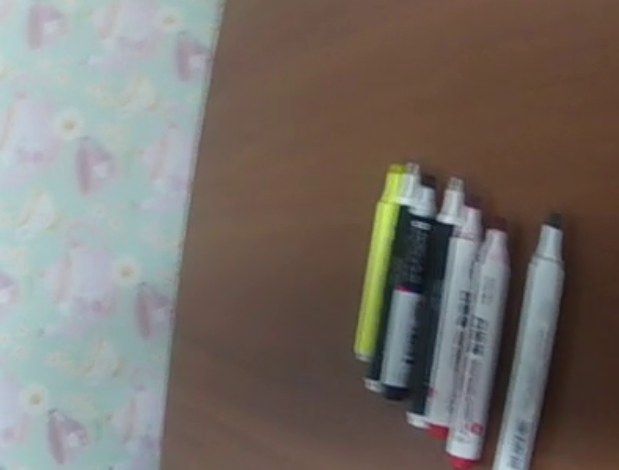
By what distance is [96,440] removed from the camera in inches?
29.50

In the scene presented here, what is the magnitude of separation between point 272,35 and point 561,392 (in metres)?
0.466

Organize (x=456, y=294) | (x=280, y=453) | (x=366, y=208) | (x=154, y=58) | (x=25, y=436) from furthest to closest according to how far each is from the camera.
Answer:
(x=154, y=58), (x=25, y=436), (x=280, y=453), (x=366, y=208), (x=456, y=294)

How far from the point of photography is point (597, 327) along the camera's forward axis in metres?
0.281

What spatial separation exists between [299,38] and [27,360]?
0.467m

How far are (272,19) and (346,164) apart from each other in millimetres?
240

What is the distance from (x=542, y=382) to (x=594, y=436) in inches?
1.48

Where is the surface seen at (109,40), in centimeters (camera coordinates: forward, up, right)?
(76.0, 23.8, -24.7)

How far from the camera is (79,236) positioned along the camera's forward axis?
74.5 centimetres

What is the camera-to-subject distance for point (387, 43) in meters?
0.463

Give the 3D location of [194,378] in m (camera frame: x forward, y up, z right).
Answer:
(0.661, -0.144, -0.119)

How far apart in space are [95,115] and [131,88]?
5.6 centimetres

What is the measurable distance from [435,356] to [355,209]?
0.484 ft

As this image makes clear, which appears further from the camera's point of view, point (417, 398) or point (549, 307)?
point (417, 398)

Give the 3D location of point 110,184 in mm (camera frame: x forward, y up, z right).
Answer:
(765, 61, -237)

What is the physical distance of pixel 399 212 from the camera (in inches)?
15.53

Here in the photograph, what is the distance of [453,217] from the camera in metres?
0.359

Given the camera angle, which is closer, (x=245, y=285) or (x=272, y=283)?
(x=272, y=283)

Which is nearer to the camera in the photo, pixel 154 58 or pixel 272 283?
pixel 272 283

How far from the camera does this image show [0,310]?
0.695 meters

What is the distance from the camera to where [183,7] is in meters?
0.808

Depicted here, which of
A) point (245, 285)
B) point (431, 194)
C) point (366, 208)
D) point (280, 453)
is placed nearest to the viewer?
point (431, 194)

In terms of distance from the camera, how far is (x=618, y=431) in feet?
0.852
